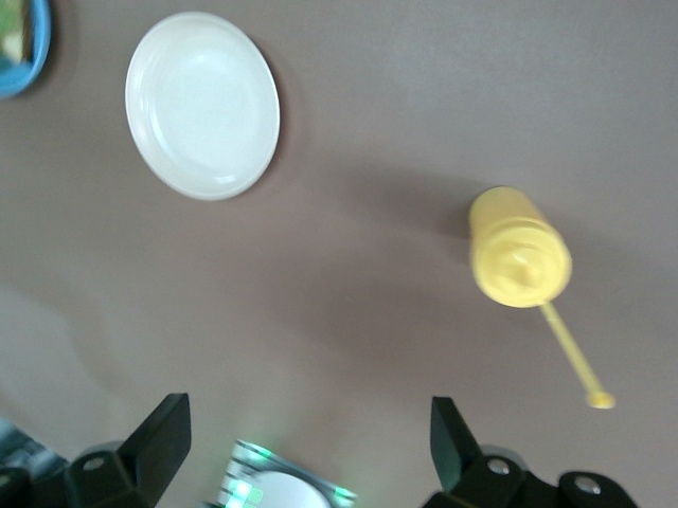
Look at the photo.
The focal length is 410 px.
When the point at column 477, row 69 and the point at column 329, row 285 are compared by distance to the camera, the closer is the point at column 477, row 69.
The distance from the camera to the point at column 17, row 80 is 524 mm.
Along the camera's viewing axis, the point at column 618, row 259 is 421 mm out.
